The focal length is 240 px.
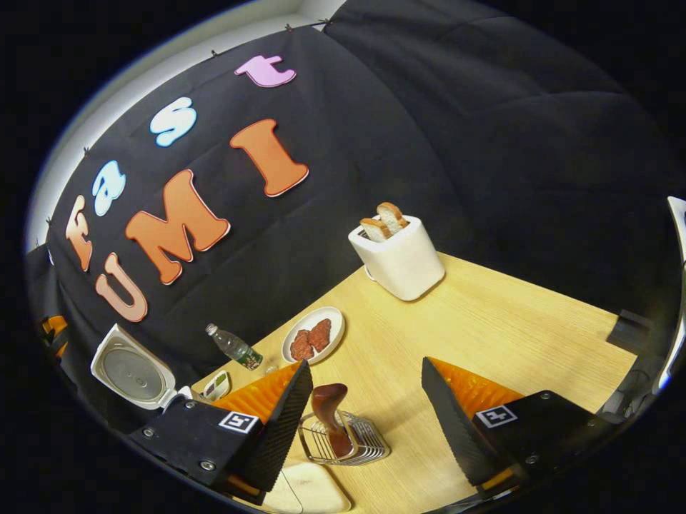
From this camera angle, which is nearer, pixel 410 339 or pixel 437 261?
pixel 410 339

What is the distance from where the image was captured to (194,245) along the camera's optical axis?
64.6 cm

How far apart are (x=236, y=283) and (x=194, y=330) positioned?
0.315 metres

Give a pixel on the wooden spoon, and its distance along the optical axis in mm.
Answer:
(329,411), 144 mm

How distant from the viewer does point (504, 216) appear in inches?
25.21

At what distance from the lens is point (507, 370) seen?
0.205 meters

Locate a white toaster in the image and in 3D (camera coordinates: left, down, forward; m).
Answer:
(399, 257), at (-0.100, 0.001, 0.399)

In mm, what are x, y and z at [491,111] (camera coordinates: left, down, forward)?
(-414, -491, 420)

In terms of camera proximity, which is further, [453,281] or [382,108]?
[382,108]

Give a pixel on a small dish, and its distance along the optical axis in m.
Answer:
(216, 385), 0.581 m

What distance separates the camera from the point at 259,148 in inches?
24.68

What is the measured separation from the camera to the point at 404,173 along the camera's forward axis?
738 mm

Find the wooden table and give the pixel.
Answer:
(509, 335)

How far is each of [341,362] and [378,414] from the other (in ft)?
0.547

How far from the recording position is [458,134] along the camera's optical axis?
1.909 feet

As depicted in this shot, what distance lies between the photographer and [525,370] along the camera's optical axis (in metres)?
0.186

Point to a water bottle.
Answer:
(232,348)

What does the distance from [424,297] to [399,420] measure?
11.21 inches

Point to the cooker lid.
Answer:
(130, 370)

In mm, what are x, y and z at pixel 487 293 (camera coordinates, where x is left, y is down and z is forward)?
(-257, 74, 343)

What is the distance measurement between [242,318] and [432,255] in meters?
0.688

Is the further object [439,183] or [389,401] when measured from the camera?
[439,183]

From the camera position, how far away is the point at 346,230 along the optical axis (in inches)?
30.39
